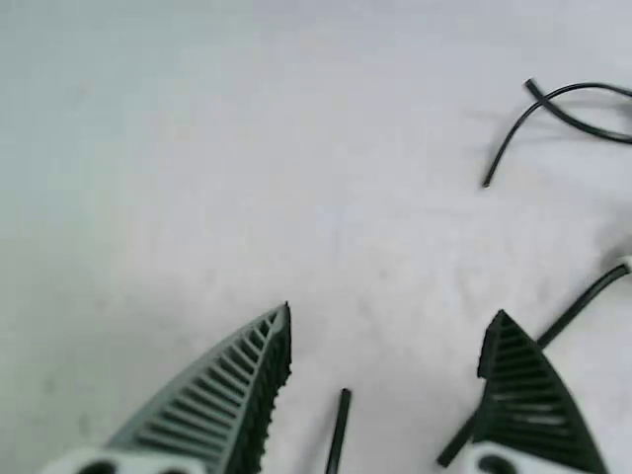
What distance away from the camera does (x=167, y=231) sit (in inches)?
10.06

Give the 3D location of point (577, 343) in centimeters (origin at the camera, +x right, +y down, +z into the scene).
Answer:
(12.5, 5.1, 21.5)

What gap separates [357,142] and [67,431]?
0.218 m

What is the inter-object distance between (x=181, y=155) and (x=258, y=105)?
62 millimetres

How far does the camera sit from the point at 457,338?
219 mm

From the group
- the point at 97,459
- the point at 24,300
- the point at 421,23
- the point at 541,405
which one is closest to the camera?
the point at 97,459

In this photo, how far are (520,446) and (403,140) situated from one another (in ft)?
0.715

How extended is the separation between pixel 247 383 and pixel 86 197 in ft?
0.724

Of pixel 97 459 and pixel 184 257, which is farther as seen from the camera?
pixel 184 257

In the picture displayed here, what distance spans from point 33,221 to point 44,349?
0.267 feet

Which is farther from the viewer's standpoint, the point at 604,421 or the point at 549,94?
the point at 549,94

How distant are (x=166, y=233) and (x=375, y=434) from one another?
6.05 inches

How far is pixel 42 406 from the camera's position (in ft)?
0.695

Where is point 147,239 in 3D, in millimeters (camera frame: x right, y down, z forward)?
(-96, 2, 254)

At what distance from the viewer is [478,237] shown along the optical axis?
24.4 centimetres

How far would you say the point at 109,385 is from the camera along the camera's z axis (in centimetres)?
21.5

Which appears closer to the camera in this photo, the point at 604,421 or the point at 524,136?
the point at 604,421

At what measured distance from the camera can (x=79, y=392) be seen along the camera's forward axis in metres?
0.214

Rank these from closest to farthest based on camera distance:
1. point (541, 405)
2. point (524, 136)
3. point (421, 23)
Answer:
point (541, 405)
point (524, 136)
point (421, 23)

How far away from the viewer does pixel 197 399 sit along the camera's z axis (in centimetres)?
9.0

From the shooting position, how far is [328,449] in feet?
0.648

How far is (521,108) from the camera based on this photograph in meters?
0.287

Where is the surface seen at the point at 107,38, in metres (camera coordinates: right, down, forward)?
(-0.159, -0.151, 0.341)
